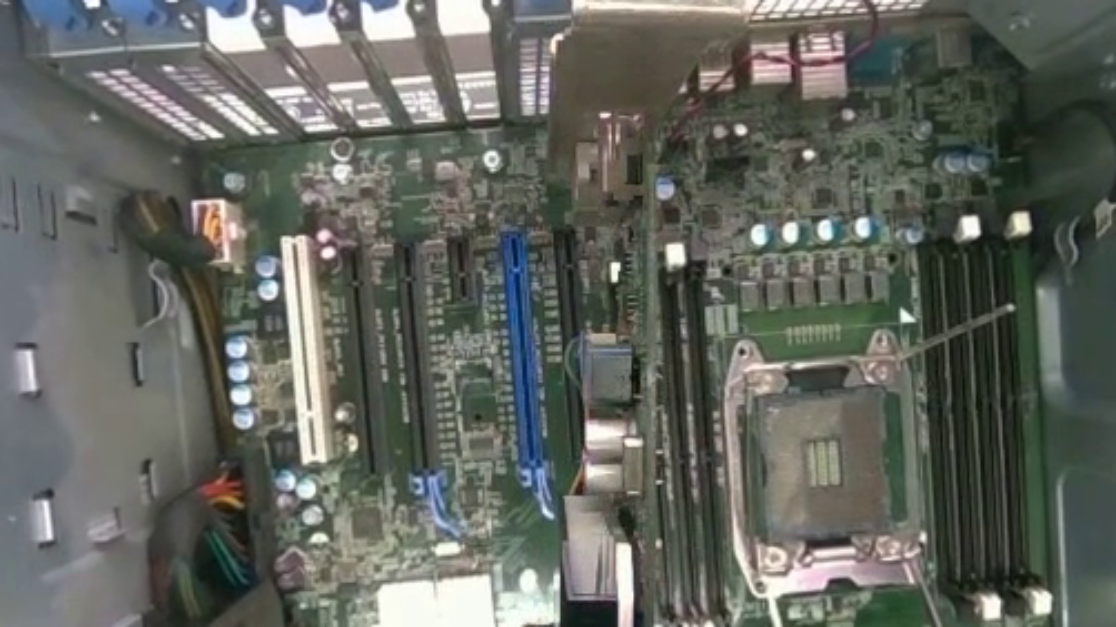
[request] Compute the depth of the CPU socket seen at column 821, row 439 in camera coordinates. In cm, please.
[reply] Maybe 34.7 centimeters.
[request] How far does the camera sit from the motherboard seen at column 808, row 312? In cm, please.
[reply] It's roughly 34.7 centimeters from the lens.
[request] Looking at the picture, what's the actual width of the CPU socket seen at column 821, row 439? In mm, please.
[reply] Looks like 76 millimeters.
